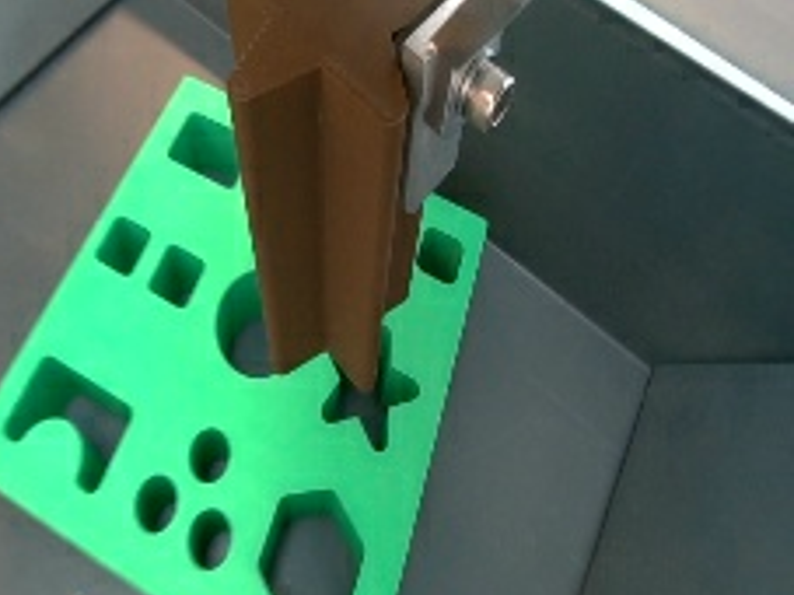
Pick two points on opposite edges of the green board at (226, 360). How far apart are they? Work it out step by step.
Real size ≈ 22.7 cm
Edges: (72, 269), (424, 478)
Size in pixels = √((424 - 72)² + (478 - 269)²) = 409 px
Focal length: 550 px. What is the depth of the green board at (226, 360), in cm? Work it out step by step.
Depth = focal length × real size / size in pixels = 550 × 22.7 / 409 = 30.5 cm
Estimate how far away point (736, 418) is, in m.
0.318
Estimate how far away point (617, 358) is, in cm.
37.9
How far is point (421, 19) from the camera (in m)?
0.126
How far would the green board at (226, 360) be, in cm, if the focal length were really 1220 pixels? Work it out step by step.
Depth = focal length × real size / size in pixels = 1220 × 22.7 / 409 = 67.7 cm
